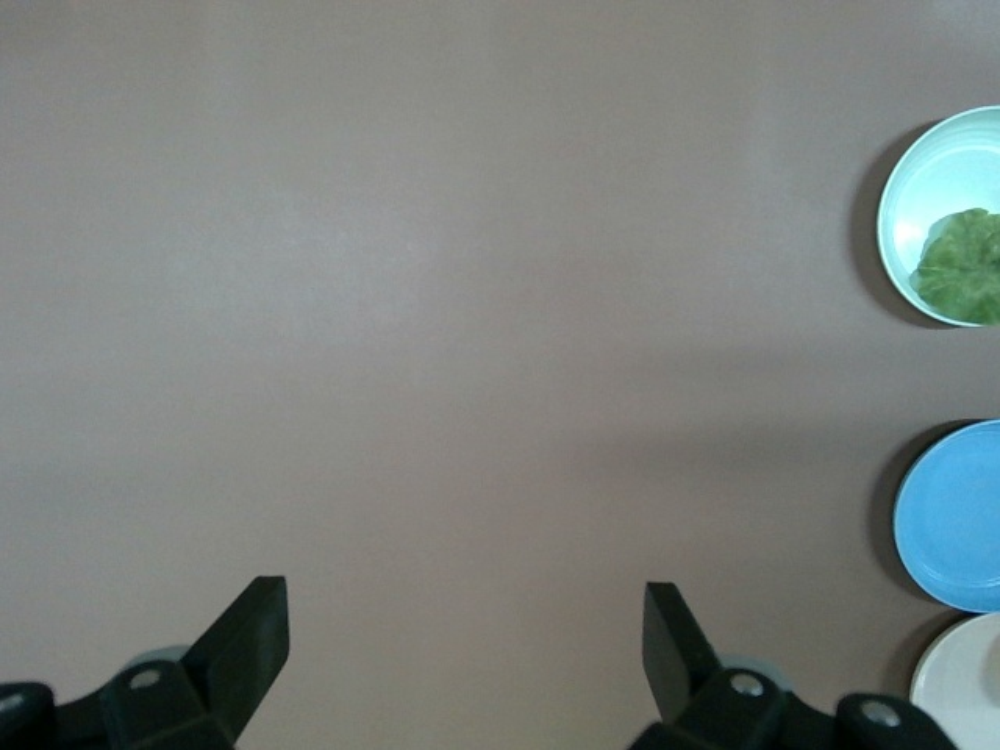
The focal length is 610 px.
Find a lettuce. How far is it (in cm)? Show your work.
Pixel: (963, 266)
Endpoints: (955, 214), (955, 319)
Span in the image = 319 - 214 = 105 px
True span ≈ 10.0 cm
Distance = focal length · true span / span in the image = 610 · 10.0 / 105 = 58.1 cm
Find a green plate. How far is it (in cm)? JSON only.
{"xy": [907, 178], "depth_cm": 57.0}
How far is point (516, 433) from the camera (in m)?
0.613
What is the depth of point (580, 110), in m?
0.576
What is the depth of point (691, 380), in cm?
60.4
